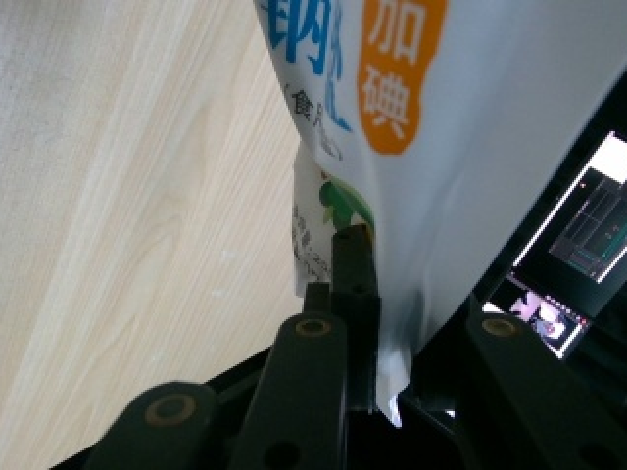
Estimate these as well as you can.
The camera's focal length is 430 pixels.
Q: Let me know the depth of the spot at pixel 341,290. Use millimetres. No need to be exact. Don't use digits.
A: eighty-two millimetres
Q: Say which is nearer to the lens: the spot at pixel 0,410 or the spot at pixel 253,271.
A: the spot at pixel 0,410
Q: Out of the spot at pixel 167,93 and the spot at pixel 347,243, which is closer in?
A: the spot at pixel 347,243
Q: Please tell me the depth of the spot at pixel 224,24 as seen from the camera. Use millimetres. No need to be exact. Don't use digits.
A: two hundred seventeen millimetres
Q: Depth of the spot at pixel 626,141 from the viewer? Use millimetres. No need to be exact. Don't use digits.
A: one thousand eight hundred thirty-one millimetres
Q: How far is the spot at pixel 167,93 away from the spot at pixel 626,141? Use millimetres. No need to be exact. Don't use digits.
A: two thousand two hundred thirty-five millimetres
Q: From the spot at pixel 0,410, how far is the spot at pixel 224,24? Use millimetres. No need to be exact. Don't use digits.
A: two hundred forty-nine millimetres
